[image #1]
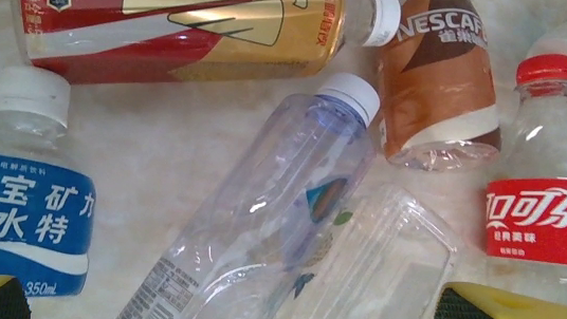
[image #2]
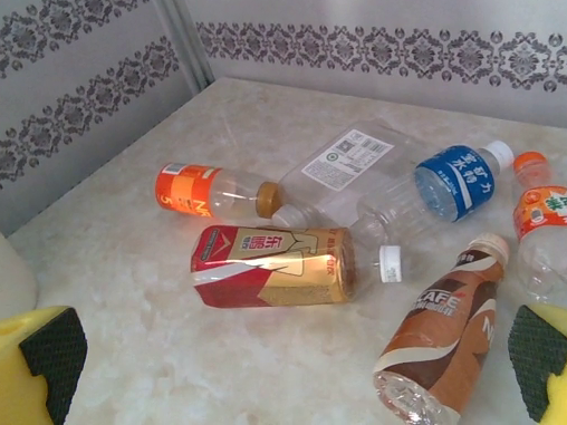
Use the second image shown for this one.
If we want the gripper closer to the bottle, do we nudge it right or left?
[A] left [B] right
B
